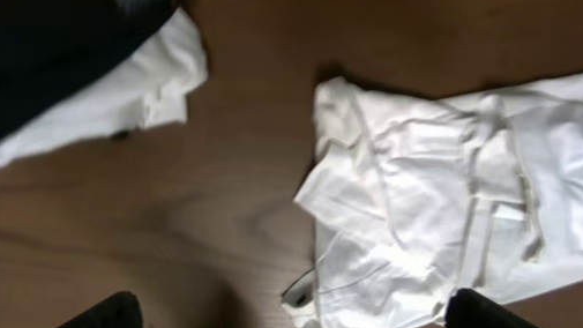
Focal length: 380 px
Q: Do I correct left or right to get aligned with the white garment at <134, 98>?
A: left
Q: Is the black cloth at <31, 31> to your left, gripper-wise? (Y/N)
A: Y.
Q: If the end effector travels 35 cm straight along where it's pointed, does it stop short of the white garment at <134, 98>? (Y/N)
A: N.
